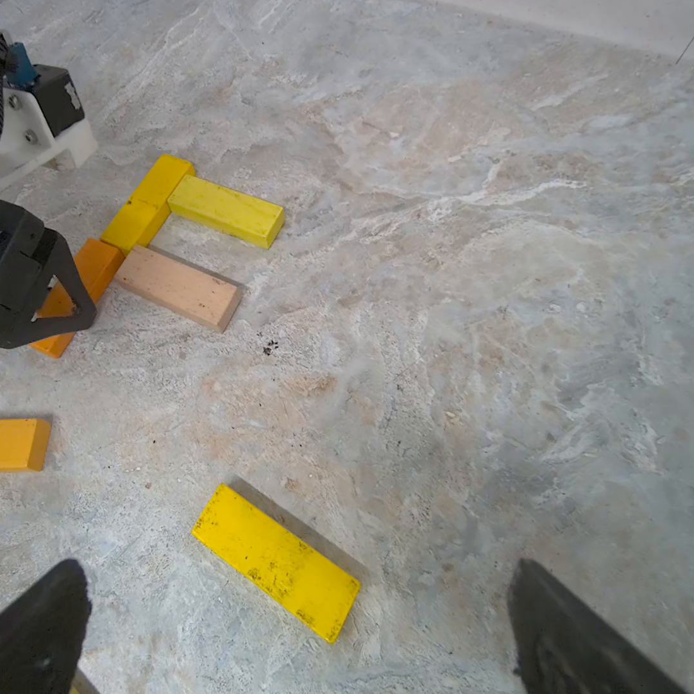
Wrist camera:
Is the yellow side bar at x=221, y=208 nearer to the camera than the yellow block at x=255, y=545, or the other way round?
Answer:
the yellow block
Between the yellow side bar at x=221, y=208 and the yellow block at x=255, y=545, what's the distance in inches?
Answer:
approx. 9 inches
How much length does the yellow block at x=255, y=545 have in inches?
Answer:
approx. 4 inches
